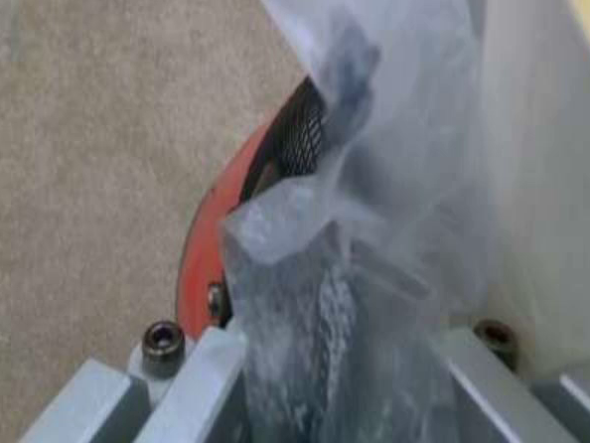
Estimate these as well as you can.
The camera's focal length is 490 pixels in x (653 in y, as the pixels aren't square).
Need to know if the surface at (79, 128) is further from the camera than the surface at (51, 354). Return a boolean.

True

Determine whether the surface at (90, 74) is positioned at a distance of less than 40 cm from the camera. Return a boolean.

False

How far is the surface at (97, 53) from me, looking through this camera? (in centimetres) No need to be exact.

61 cm

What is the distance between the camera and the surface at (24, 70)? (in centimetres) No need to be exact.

56 cm

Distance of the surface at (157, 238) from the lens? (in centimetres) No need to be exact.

54 cm

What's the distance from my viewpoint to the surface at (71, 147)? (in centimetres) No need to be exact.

54 cm

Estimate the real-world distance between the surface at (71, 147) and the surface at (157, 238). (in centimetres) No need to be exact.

13 cm

